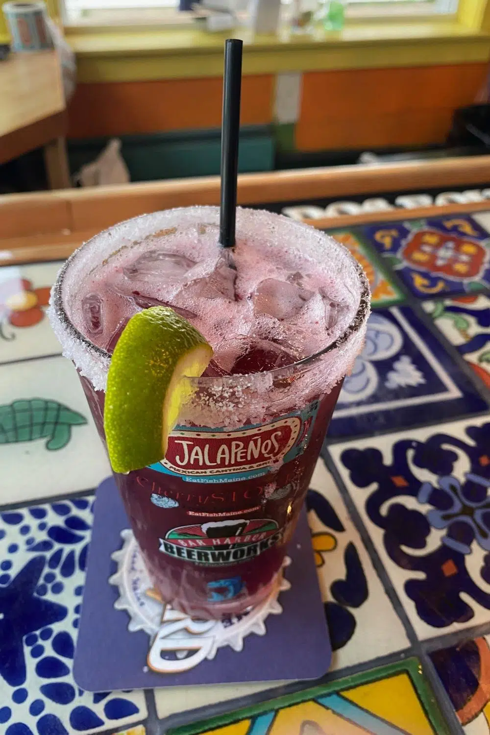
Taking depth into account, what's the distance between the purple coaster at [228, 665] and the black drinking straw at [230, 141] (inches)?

7.4 inches

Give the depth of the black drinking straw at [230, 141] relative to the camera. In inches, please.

11.3 inches

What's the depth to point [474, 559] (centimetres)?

37.0 centimetres

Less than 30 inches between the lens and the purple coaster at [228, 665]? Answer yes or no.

yes

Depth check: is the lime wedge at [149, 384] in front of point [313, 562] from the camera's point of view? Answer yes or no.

yes

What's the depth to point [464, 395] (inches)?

17.5 inches

